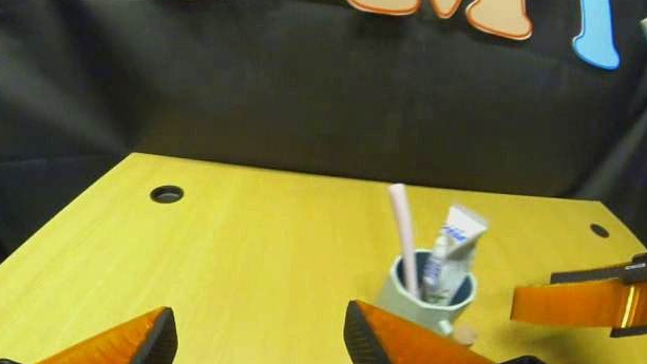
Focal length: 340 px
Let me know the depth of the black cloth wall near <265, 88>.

The depth is 50.3 cm.

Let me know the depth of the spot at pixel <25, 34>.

The depth is 35.3 cm.

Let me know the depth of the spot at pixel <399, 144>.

The depth is 58.0 cm.

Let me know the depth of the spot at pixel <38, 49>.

The depth is 37.8 cm.

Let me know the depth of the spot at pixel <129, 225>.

The depth is 36.8 cm.

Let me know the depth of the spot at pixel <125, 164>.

The depth is 50.1 cm.

